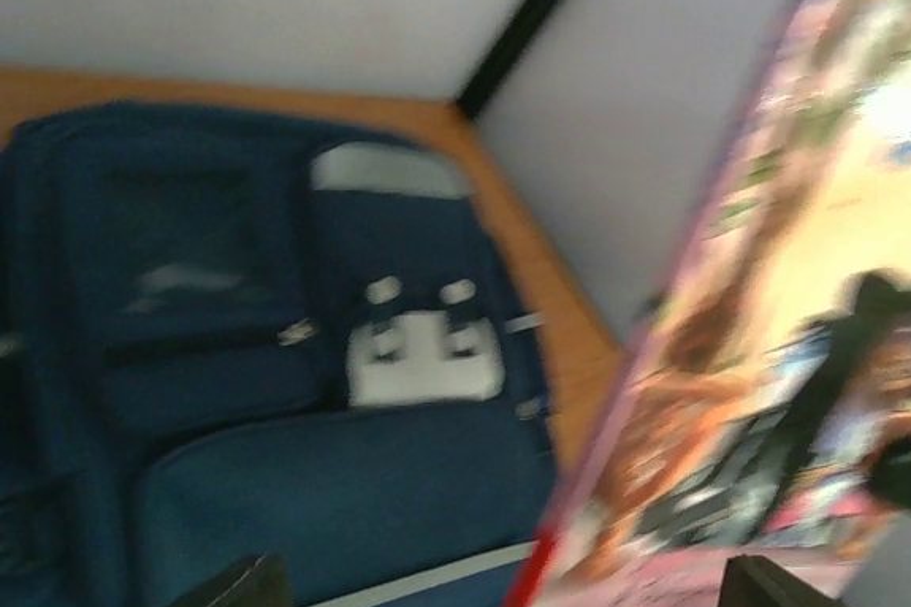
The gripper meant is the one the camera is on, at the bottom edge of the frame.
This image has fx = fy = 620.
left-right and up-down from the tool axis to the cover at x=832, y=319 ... right by 6.9 cm, up by 2.7 cm
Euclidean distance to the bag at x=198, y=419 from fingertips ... 26.0 cm
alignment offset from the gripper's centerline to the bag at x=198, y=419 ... left by 15.2 cm, down by 7.9 cm
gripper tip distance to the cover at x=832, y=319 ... 9.0 cm
